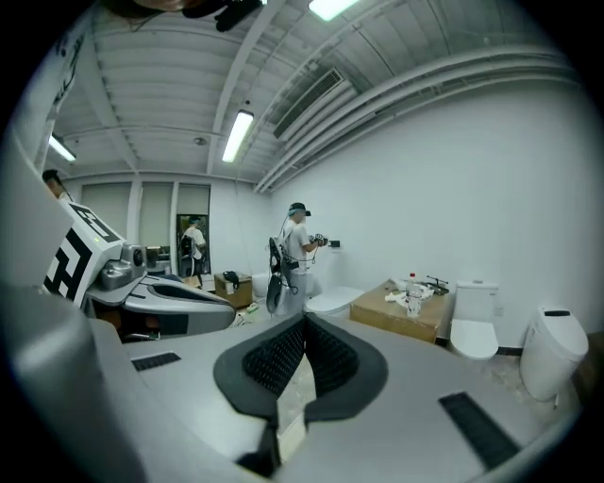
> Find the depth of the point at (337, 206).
About 2063 mm
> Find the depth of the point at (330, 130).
About 1609 mm
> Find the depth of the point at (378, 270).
About 1595 mm
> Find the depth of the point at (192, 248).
About 2491 mm
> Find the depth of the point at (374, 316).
About 793 mm
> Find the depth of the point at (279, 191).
About 3414 mm
